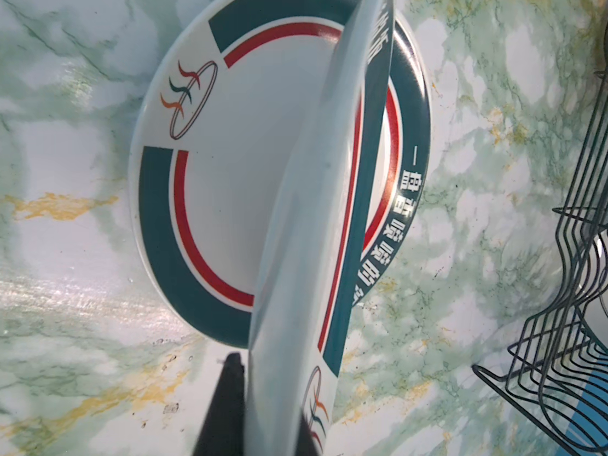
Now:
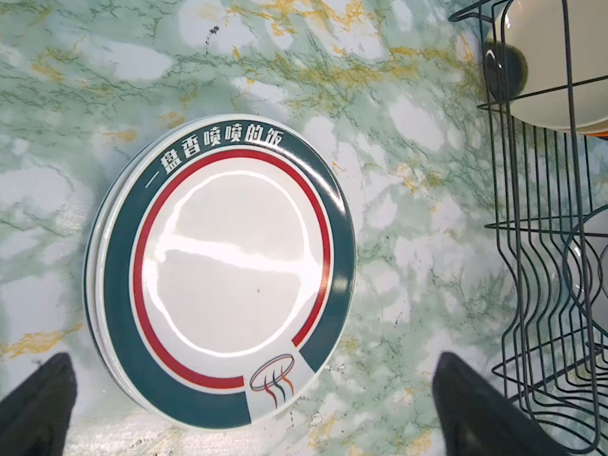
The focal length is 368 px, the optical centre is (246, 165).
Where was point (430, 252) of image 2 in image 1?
[489, 213]
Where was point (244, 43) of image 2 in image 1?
out of view
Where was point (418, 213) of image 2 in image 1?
[492, 168]
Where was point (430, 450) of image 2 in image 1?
[424, 398]
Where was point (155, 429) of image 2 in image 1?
[179, 332]
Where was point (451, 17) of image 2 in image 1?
out of view
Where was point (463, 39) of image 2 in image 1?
out of view
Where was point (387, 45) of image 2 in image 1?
out of view
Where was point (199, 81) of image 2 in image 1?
out of view
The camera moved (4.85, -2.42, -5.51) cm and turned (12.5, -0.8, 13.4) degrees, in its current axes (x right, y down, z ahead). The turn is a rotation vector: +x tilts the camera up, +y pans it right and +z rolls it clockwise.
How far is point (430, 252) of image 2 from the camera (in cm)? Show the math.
In image 1: (489, 213)
Lens distortion: small
Corrected for the turn = (489, 213) rotated by (-12.5, 0.8, -13.4) degrees = (520, 236)
Parallax in x = 520 - 430 = 90 px
Pixels from centre = 520 - 246 = 274 px
Depth = (focal length * move right - pixels from centre * move ahead) / parallax = (368 * 4.85 - 274 * (-5.51)) / 90 = (1784.8 - (-1509.74)) / 90 = 3294.54 / 90 = 36.6 cm
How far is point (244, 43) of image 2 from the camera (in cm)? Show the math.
In image 1: out of view, so can't triangulate
Depth ≈ 28.1 cm
